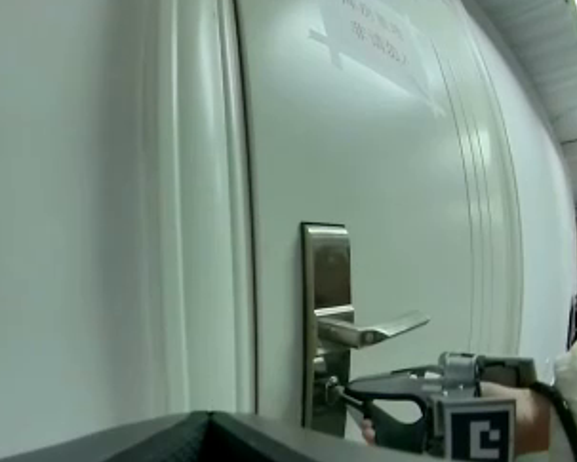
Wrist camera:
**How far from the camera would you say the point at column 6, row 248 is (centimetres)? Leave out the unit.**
15.8

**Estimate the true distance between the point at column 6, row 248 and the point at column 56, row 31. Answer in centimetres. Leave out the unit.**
22.2

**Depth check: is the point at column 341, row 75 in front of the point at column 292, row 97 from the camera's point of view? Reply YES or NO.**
NO

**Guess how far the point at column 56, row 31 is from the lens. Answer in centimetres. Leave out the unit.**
20.1

